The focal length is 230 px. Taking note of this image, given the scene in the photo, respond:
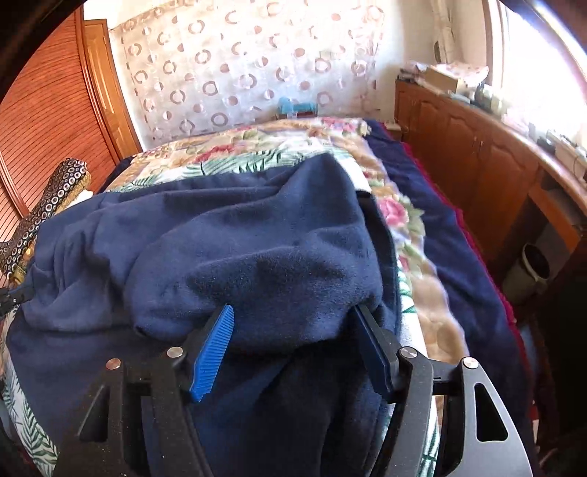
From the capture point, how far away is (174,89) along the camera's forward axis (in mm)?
1388

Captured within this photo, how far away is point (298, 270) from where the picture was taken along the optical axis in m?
0.124

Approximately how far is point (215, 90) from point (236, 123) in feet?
1.191

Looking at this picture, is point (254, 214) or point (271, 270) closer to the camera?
point (271, 270)

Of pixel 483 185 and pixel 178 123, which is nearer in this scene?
pixel 483 185

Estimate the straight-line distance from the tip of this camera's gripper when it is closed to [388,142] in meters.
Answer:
1.049

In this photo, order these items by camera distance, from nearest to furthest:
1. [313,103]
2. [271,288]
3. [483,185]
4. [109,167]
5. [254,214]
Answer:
[271,288] < [254,214] < [483,185] < [109,167] < [313,103]

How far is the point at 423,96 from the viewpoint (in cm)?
108.8

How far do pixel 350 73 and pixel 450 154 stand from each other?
101.0 centimetres

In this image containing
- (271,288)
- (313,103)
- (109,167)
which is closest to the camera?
(271,288)

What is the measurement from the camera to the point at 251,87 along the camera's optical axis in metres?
1.471

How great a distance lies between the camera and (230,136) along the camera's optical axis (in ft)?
3.590

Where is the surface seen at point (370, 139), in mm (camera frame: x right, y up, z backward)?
(359, 518, -926)

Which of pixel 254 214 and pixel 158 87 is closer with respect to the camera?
pixel 254 214

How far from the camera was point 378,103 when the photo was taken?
151.4 centimetres

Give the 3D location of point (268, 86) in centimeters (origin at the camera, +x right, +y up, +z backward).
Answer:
(-20.1, 132.0, -147.5)

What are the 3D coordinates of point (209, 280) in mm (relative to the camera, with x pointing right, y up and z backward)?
(-49, -17, -127)

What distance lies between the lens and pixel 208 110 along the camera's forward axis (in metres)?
1.594

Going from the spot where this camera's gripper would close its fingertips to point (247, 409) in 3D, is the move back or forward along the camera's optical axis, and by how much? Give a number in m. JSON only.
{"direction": "back", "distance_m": 0.022}

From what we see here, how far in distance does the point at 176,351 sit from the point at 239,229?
0.112m

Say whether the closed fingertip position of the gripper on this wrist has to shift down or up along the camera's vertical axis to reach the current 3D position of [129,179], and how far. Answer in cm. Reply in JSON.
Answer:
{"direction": "up", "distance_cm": 39.3}

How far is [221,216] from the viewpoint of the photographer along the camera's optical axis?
17.5cm

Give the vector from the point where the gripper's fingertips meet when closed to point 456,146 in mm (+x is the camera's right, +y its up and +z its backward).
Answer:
(911, 624, -800)

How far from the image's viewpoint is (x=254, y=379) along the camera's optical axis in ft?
0.380

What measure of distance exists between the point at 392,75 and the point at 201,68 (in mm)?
1557

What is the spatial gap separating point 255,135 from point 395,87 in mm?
1345

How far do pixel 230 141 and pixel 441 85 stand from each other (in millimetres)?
1357
